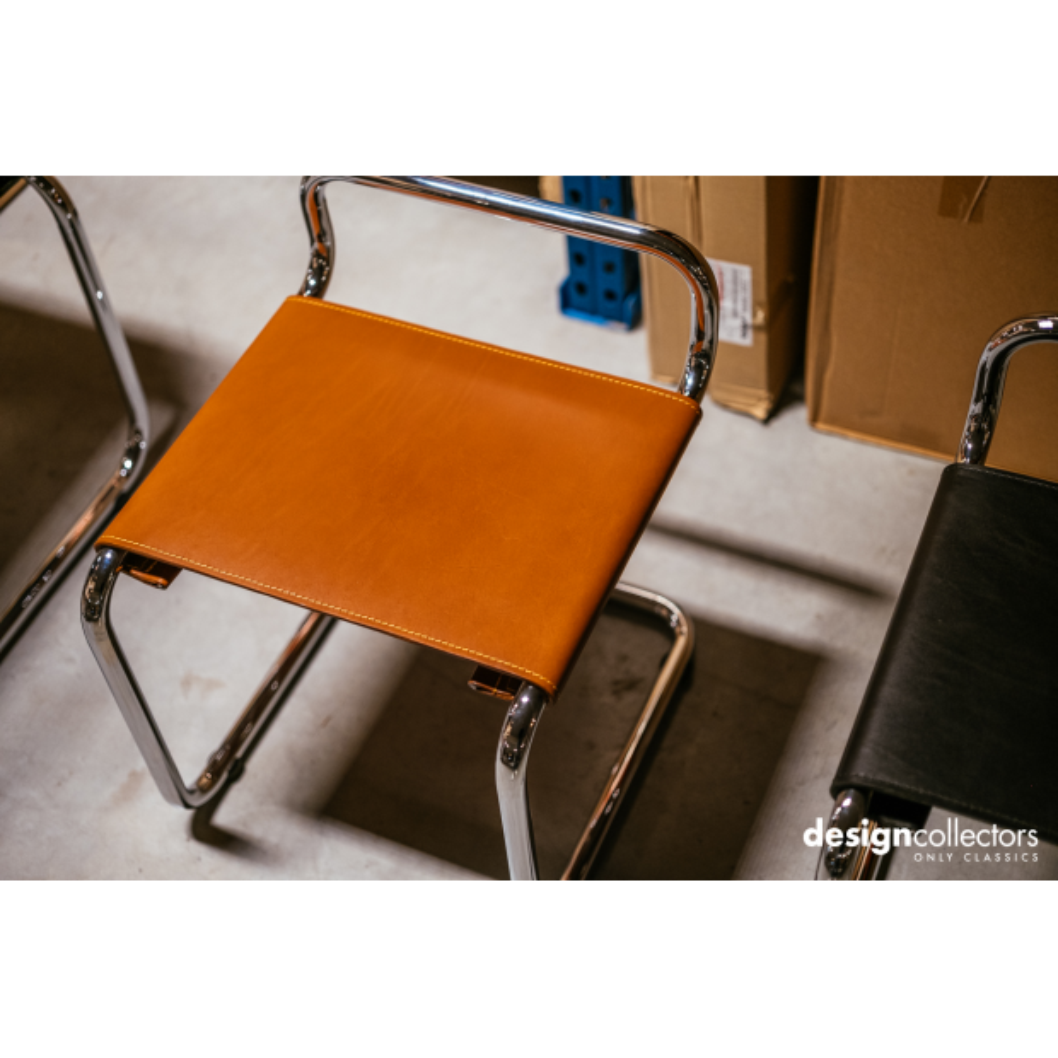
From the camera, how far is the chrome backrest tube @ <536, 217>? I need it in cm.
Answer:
~187.8 centimeters.
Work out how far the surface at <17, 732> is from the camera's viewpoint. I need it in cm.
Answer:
~228.3 centimeters.
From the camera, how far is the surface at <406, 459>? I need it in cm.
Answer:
~189.5 centimeters.
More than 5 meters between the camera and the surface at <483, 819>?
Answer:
No.
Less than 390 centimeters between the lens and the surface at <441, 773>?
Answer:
Yes.
